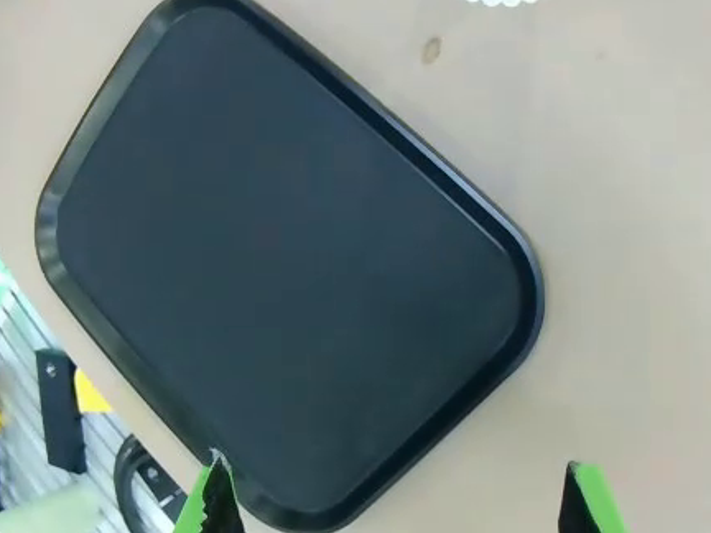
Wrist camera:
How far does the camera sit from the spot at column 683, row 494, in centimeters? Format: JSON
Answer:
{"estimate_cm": 30.8}
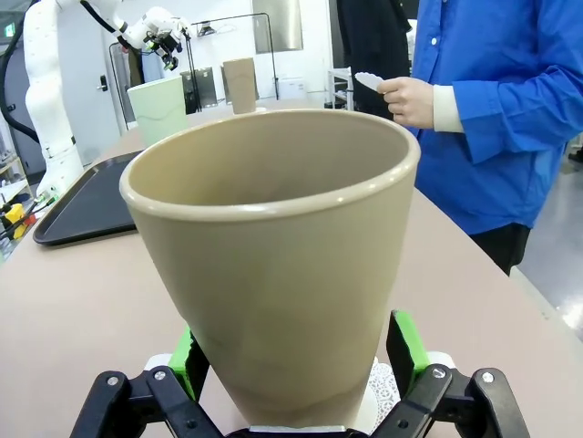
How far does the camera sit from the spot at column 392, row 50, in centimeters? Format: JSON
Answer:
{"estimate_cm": 190.5}
